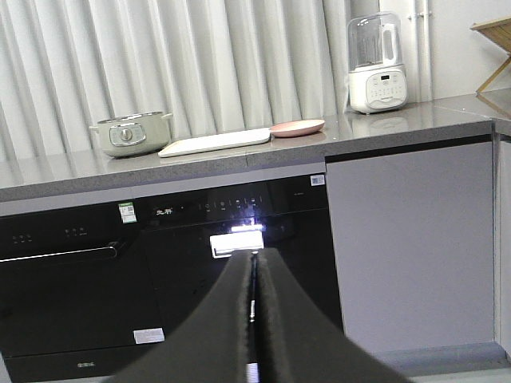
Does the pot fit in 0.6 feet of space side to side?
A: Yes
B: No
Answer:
A: Yes
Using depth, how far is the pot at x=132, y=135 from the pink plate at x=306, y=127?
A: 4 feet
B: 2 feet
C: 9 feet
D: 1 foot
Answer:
B: 2 feet
